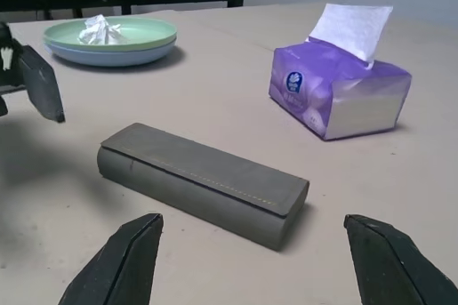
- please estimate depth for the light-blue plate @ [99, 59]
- 449 millimetres
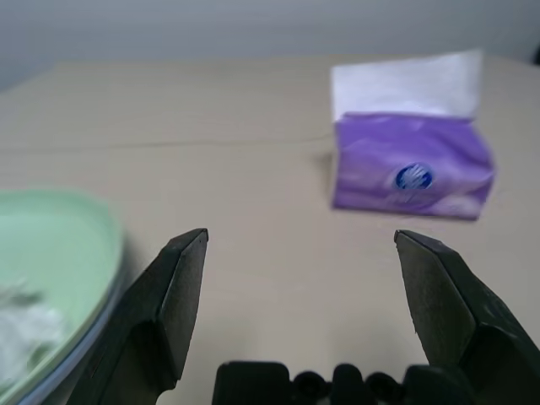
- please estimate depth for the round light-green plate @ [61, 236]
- 223 millimetres
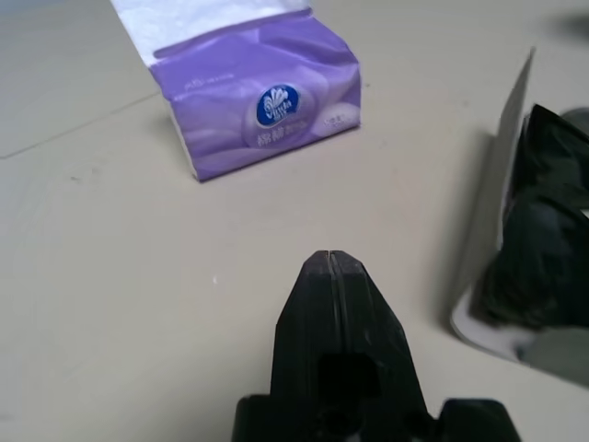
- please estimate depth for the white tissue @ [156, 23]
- 211 millimetres
